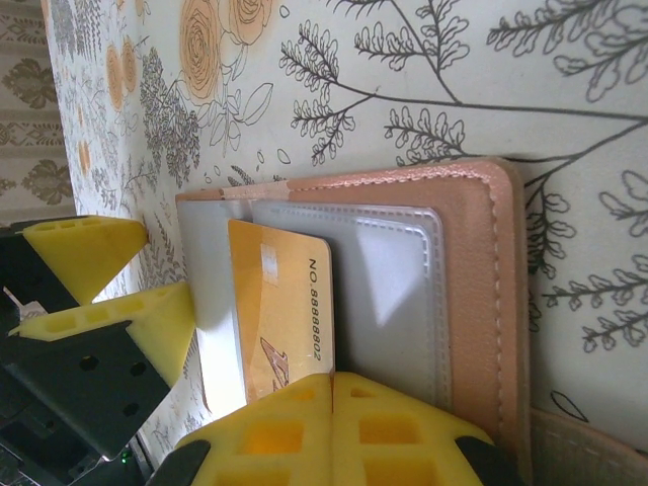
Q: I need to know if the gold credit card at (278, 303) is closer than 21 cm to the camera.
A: Yes
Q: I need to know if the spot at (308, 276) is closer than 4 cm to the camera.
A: No
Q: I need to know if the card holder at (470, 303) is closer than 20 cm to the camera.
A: Yes
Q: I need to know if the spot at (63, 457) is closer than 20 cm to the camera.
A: Yes
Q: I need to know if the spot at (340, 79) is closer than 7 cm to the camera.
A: No
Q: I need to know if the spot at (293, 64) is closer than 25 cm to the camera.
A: Yes
